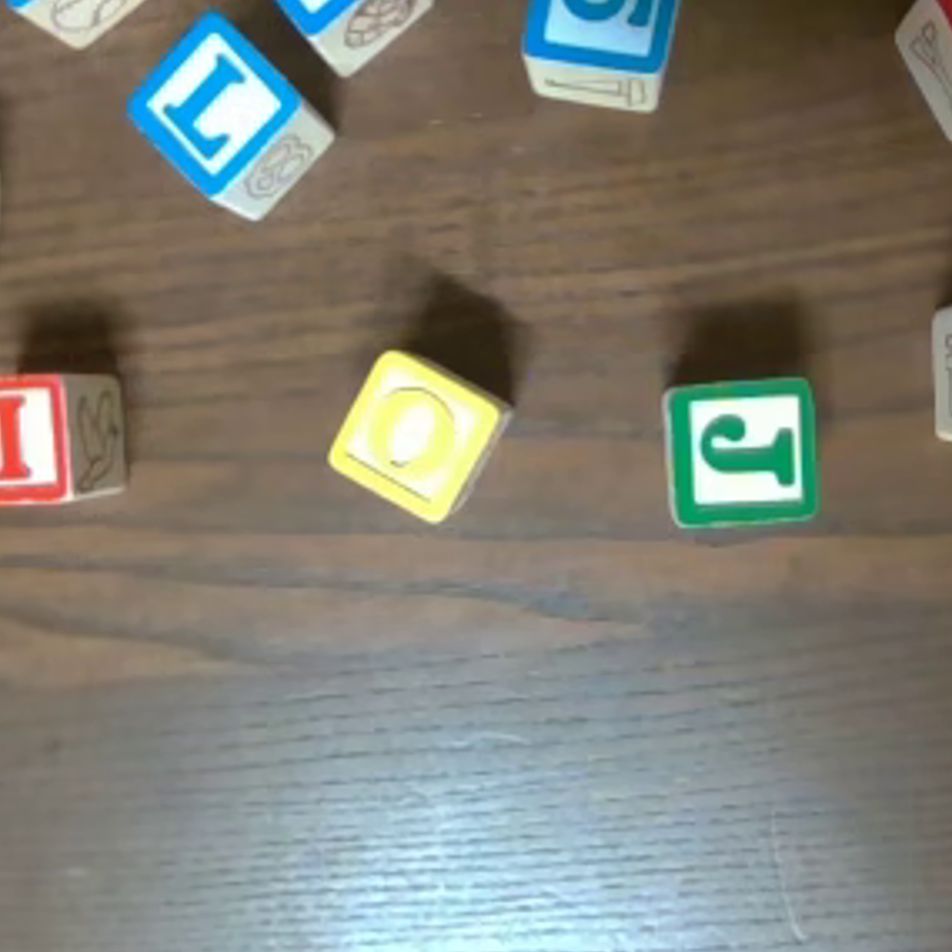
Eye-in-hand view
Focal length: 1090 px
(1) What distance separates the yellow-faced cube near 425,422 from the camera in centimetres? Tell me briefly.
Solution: Roughly 23.9 cm.
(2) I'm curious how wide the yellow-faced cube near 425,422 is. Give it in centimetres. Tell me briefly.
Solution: 3.1 cm wide.
